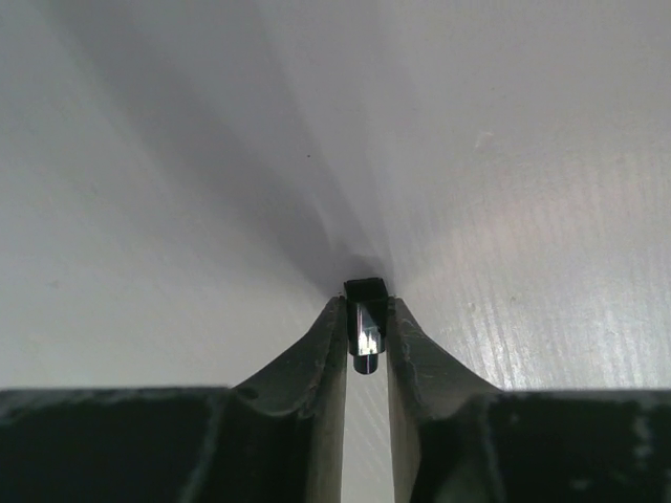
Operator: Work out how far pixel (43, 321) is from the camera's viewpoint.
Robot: 0.172m.
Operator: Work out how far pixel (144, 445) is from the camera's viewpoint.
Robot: 0.033m.
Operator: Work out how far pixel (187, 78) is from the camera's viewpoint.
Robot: 0.122m.
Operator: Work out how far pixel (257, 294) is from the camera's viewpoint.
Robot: 0.158m.
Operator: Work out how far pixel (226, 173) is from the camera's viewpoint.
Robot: 0.135m.
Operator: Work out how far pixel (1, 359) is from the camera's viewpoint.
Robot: 0.184m.
